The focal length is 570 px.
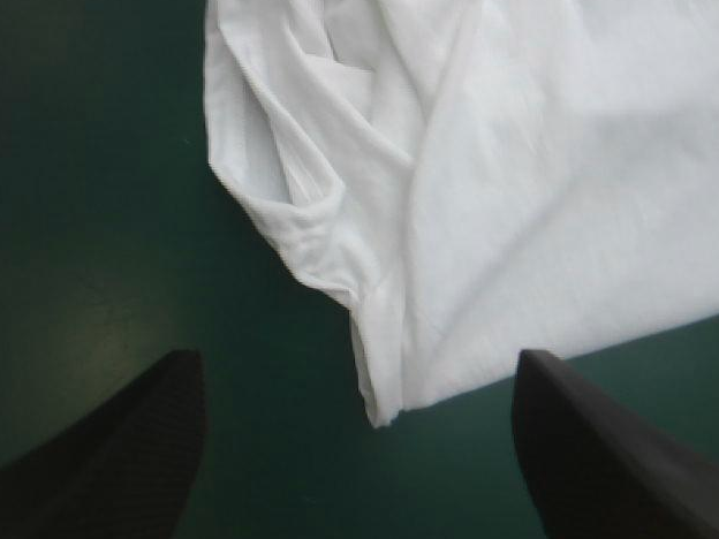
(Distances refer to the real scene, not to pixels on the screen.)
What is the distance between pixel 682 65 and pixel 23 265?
1.069 ft

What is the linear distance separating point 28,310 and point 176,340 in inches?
2.88

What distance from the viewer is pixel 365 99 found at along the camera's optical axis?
26.8 cm

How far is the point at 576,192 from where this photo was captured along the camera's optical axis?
26.8 centimetres

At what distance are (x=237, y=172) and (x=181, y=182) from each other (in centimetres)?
2.8

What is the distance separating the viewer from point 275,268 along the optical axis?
275 mm

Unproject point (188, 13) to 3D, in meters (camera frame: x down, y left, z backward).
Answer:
(-0.123, 0.082, -0.269)

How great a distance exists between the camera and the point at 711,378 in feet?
0.89

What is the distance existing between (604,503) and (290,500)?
0.724 ft

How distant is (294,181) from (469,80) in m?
0.10

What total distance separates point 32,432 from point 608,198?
29.7cm

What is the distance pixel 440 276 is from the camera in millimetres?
267

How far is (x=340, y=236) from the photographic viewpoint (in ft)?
0.89

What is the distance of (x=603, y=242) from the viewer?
0.882 feet

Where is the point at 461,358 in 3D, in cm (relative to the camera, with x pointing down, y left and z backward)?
(4.1, -4.7, -26.8)

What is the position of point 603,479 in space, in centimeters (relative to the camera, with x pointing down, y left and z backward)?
(3.0, -3.5, -8.4)

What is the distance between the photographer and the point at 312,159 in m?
0.27

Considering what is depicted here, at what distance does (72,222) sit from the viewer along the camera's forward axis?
27.6 centimetres
